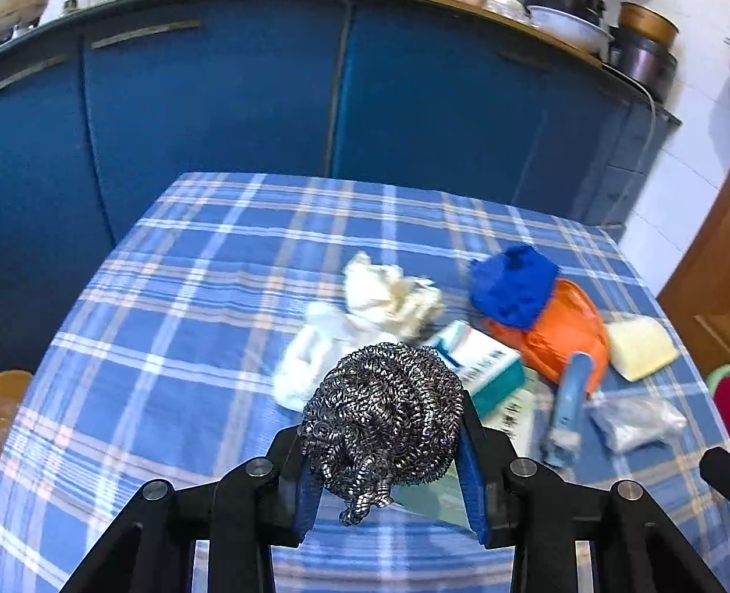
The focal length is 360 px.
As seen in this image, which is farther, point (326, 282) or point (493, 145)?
point (493, 145)

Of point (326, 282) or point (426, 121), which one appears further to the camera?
point (426, 121)

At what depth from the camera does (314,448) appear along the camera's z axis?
0.299 ft

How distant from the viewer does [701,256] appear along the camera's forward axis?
0.83 meters

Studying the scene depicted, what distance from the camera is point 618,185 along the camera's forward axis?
37.41 inches

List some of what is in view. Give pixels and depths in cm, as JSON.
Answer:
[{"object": "steel wool scourer", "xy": [383, 414], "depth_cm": 9.4}, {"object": "blue plaid tablecloth", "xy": [170, 326], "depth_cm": 22.2}]

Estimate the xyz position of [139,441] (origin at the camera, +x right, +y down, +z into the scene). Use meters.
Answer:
(-0.128, 0.079, 0.160)

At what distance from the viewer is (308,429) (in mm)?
96

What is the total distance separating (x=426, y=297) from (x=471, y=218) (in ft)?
0.66

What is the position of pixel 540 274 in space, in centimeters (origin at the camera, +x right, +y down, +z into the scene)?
(11.1, -1.4, 20.8)

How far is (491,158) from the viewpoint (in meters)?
0.69

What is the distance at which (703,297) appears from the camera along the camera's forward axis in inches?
33.34

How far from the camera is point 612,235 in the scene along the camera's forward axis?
1.15 metres

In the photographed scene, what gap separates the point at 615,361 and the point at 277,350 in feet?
0.81

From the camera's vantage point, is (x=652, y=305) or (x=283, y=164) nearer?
(x=652, y=305)

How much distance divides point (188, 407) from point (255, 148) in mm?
430

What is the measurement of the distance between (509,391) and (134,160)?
542mm

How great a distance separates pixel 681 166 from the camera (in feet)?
2.84
